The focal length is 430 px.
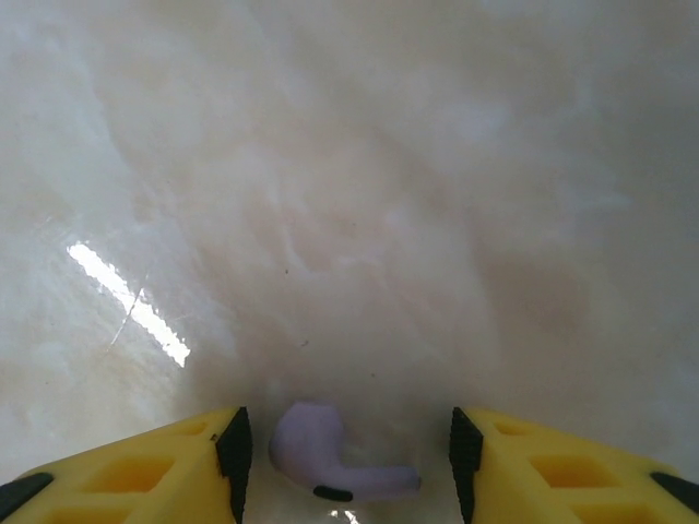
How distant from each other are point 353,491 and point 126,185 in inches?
3.15

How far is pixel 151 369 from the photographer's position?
9.3 cm

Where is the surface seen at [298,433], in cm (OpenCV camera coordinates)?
(-1.1, 3.5, 8.9)

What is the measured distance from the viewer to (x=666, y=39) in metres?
0.09

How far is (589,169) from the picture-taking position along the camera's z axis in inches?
3.51

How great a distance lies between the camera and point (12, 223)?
0.300 feet

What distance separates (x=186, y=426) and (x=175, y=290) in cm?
2.8

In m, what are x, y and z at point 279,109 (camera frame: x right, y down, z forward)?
(-0.015, -0.033, 0.089)

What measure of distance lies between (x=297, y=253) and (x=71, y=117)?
0.183 ft

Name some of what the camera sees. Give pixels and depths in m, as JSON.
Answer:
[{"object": "tabletop", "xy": [350, 165], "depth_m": 0.090}]

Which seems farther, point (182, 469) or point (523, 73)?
point (523, 73)

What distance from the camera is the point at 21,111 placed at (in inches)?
3.53

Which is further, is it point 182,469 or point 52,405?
point 52,405

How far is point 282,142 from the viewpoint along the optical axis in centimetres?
9.0

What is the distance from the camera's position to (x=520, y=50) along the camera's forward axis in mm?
88

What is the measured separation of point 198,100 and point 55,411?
0.246 ft

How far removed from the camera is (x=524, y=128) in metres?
0.09

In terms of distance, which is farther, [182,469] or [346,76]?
[346,76]
